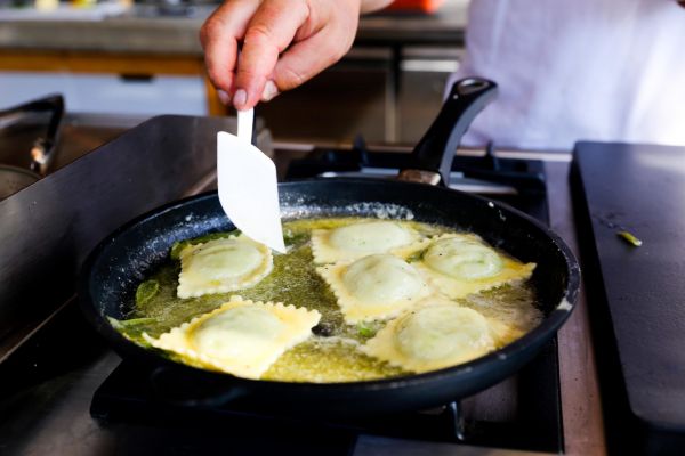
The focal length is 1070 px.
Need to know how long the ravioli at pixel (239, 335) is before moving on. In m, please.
0.096 meters
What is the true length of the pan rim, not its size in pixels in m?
0.257 meters
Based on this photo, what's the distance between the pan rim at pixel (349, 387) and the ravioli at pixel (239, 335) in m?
0.114 meters
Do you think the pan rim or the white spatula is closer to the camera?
the pan rim
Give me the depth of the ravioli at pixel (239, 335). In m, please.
0.613 meters
